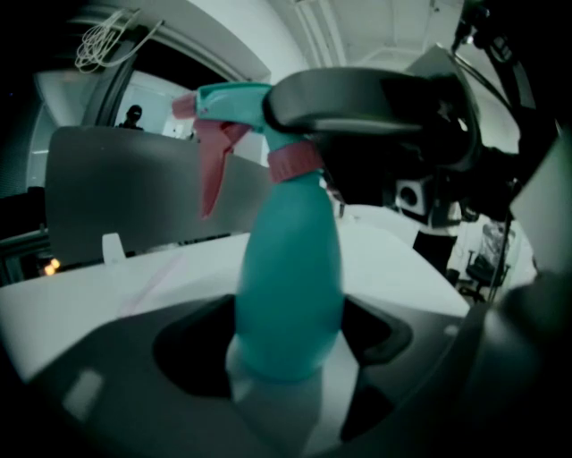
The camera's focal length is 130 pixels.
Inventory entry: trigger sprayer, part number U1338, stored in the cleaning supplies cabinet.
Query: Looking at this photo, is point (265, 230) or point (240, 238) farther from where the picture was taken?
Result: point (240, 238)
Query: Find the depth of point (225, 212). No need to be exact.
Result: 15 inches
Query: Depth to the teal spray bottle at pixel (288, 294), please. No need to be exact.
Result: 2 inches
Query: Please report the distance between the lens and point (255, 148). No need to be exact.
Result: 27 inches
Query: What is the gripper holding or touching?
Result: A teal spray bottle.
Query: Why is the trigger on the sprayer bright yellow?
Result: It isn't yellow; it's dark pink or red.
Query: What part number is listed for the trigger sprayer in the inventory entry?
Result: The part number listed is U1338.
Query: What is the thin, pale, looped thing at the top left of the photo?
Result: A coiled white cable.
